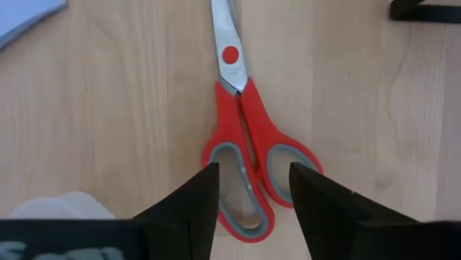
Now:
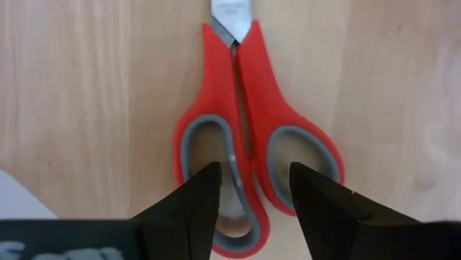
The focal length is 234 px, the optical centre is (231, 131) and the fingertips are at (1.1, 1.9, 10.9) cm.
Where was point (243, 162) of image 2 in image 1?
[251, 172]
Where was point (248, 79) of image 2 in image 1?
[249, 116]
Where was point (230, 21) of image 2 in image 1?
[233, 79]
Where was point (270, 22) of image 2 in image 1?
[260, 77]
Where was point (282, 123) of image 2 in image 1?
[275, 142]
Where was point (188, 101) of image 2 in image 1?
[209, 135]
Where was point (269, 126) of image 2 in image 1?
[267, 145]
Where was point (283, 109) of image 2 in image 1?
[275, 133]
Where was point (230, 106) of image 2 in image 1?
[238, 135]
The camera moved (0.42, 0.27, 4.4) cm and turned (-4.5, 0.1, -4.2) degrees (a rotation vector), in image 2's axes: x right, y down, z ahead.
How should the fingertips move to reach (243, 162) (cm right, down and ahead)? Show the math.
Same point in image 1: (251, 172)
Lens distortion: small
Without the rotation = (251, 172) rotated by (4.5, -0.1, 4.2) degrees = (248, 155)
Parallax in y = 155 - 162 = -7 px, too small to triangulate
Depth ≈ 9.9 cm
Right of the camera = (x - centre x) * depth / focal length = (243 - 231) * 9.9 / 234 = 0.5 cm
Down from the camera = (y - centre y) * depth / focal length = (162 - 131) * 9.9 / 234 = 1.3 cm
From the fingertips = (right, down, depth) - fingertips = (0.5, 1.3, 9.9) - (1.1, 1.9, 10.9) = (-0.6, -0.6, -1.0) cm
Between the fingers? yes
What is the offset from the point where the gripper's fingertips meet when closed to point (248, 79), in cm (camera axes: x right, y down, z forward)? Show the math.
Same point in image 1: (249, 116)
Lens distortion: small
Without the rotation = (249, 116) rotated by (4.5, -0.1, 4.2) degrees = (250, 99)
Parallax in y = 99 - 79 = 20 px
Pixels from centre = 99 - 131 = -32 px
Depth = (focal length * move down - pixels from centre * move ahead) / parallax = (234 * 0.27 - (-32) * 4.4) / 20 = (63.18 - (-140.8)) / 20 = 203.98 / 20 = 10.2 cm
Right of the camera = (x - centre x) * depth / focal length = (248 - 231) * 10.2 / 234 = 0.7 cm
Down from the camera = (y - centre y) * depth / focal length = (79 - 131) * 10.2 / 234 = -2.3 cm
From the fingertips = (right, down, depth) - fingertips = (0.7, -2.3, 10.2) - (1.1, 1.9, 10.9) = (-0.4, -4.2, -0.7) cm
Between the fingers? no
